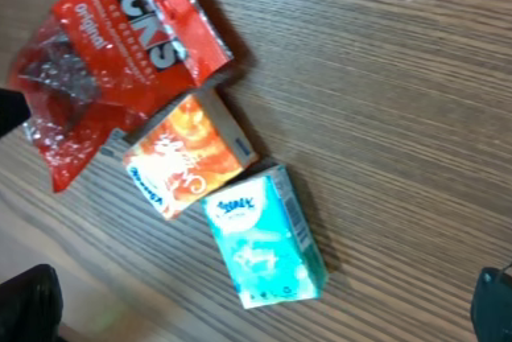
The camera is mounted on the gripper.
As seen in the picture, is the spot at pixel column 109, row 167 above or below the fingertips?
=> above
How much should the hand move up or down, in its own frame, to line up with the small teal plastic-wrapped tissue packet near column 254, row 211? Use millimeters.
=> down by 68 millimeters
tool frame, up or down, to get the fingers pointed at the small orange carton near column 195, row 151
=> down
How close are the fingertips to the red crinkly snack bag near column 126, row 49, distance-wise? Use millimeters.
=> 191 millimeters
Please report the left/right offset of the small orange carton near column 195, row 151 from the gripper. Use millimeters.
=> left by 41 millimeters
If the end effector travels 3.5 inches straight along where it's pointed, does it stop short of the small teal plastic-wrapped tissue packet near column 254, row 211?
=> yes
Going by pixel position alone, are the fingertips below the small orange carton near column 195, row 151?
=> yes
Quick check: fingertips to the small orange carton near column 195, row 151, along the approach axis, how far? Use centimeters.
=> 14.3 centimeters
